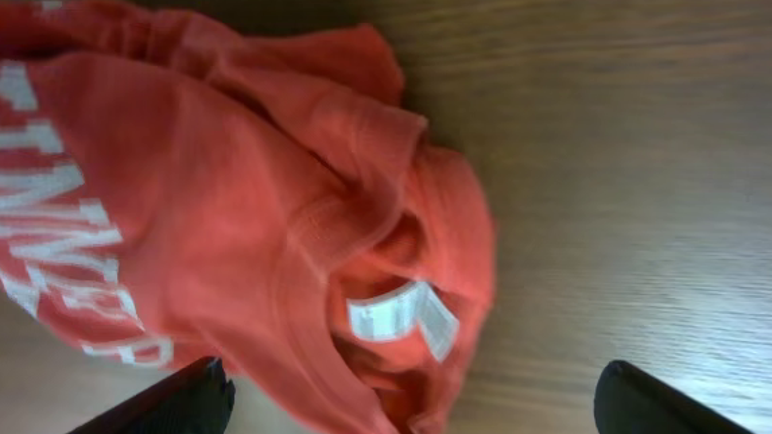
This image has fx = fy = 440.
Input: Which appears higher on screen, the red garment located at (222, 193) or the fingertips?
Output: the red garment located at (222, 193)
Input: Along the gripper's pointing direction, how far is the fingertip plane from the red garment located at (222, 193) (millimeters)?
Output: 68
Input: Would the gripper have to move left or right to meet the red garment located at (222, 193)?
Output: left
